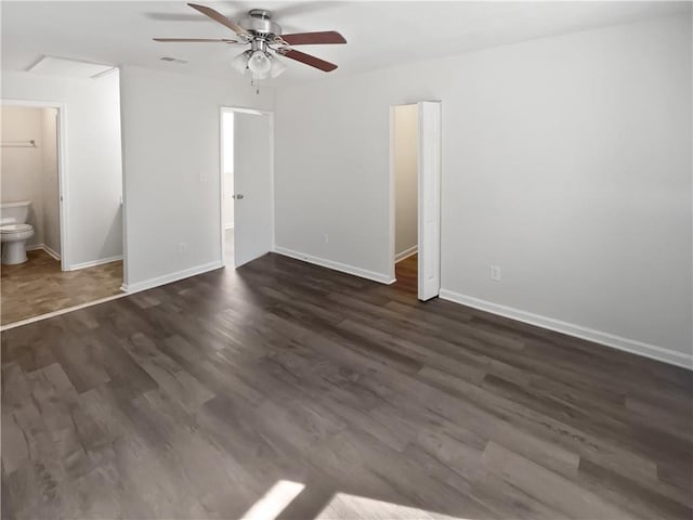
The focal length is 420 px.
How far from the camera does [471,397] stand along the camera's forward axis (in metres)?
2.56

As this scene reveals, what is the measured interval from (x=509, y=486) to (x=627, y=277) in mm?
2020

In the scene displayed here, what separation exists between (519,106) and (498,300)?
1673 millimetres

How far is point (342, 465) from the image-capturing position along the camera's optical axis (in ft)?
6.57

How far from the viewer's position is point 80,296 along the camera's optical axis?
4.26 metres

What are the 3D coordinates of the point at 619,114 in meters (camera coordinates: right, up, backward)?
(1.93, 1.03, -2.97)

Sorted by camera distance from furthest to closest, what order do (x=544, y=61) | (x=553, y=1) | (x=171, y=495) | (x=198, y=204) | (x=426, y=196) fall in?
(x=198, y=204) > (x=426, y=196) > (x=544, y=61) > (x=553, y=1) > (x=171, y=495)

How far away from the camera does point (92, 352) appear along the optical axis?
3086mm

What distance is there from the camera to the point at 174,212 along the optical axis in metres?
4.72

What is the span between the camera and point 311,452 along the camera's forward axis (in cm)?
209

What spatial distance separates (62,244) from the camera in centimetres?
508

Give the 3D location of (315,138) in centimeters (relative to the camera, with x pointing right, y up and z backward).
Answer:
(-38, 150, -518)

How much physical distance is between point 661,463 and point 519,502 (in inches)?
31.8

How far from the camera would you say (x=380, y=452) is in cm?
209

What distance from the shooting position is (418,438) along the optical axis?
7.18 feet

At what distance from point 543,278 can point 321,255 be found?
8.99ft

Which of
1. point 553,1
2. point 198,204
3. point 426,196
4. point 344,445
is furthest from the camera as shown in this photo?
point 198,204

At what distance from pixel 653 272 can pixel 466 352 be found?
142 cm

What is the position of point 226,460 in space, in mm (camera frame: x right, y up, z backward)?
(-574, -963, -2020)

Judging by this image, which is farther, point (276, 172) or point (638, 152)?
point (276, 172)

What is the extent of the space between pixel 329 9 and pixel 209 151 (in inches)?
109

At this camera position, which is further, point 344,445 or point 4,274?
point 4,274

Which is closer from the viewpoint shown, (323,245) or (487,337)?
(487,337)
